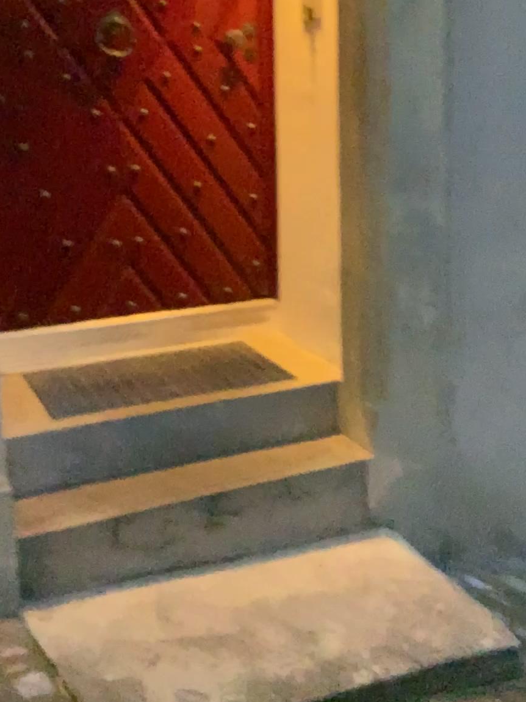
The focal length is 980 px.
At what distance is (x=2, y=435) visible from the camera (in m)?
2.93

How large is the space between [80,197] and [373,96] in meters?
1.13

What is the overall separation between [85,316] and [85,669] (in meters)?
1.45

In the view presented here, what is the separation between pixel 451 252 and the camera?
3020 mm

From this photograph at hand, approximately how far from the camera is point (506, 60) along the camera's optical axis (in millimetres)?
2942

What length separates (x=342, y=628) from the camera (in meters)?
2.55

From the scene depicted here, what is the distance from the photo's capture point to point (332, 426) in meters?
3.12

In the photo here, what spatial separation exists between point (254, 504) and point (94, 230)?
1.16 m

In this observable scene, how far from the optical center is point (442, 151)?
2.92m

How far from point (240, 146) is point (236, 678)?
1935 millimetres

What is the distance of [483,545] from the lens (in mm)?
3308

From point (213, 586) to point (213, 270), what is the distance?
4.22 feet

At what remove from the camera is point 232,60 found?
3.48m

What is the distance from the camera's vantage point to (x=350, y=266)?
294cm

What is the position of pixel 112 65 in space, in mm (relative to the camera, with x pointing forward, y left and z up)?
(3309, 518, 982)

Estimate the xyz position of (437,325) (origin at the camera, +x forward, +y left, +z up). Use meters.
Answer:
(3.06, -0.55, 0.08)

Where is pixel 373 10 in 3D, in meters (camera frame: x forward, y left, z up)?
(2.73, -0.32, 0.98)
